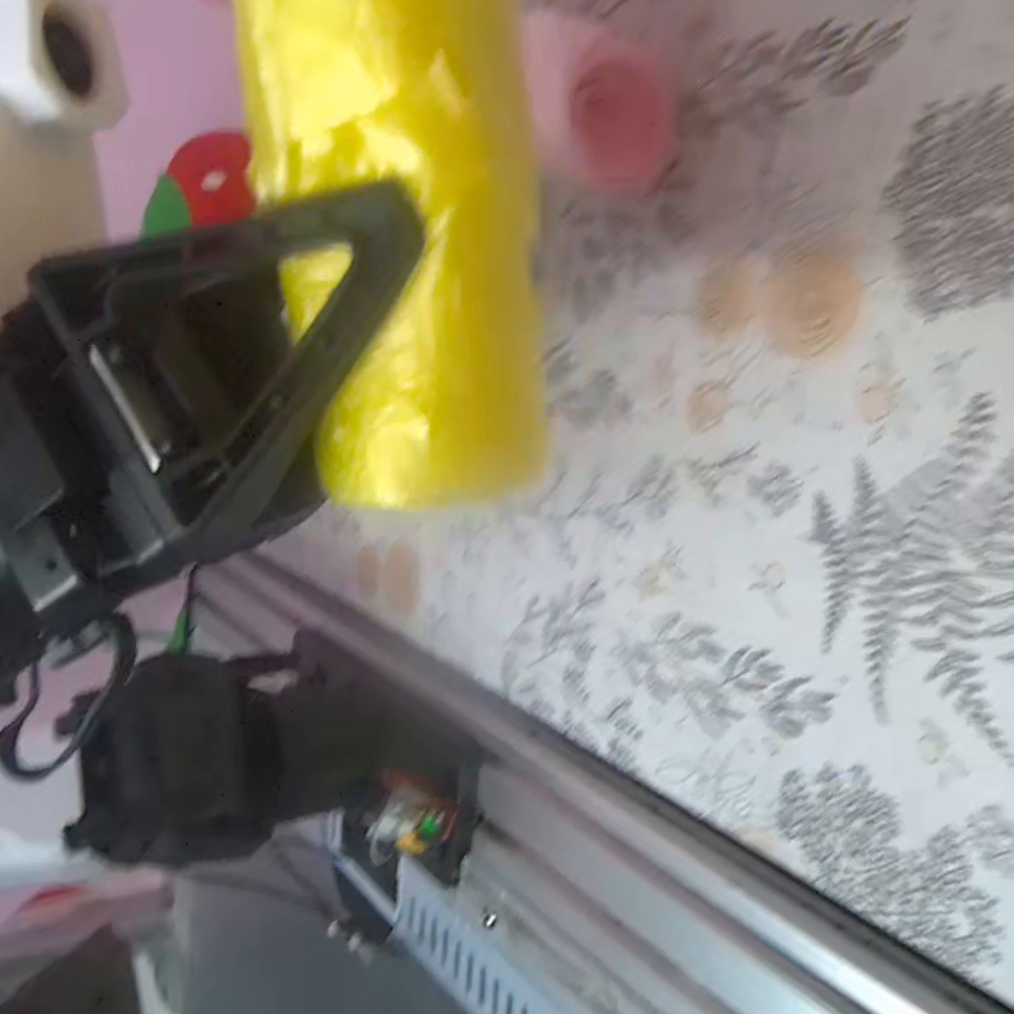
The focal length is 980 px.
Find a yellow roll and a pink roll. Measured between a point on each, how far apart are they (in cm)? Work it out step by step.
Yellow roll: at (388, 132), depth ≈ 19.7 cm
Pink roll: at (606, 111), depth ≈ 36.6 cm
Gap across the image ≈ 7.6 cm
Depth gap = 36.6 - 19.7 = 16.9 cm
Distance = sqrt(gap across the image^2 + depth gap^2) = sqrt(7.6^2 + 16.9^2) = 18.5 cm
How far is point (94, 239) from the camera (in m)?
0.226
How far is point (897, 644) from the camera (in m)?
0.308
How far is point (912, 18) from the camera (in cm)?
31.0
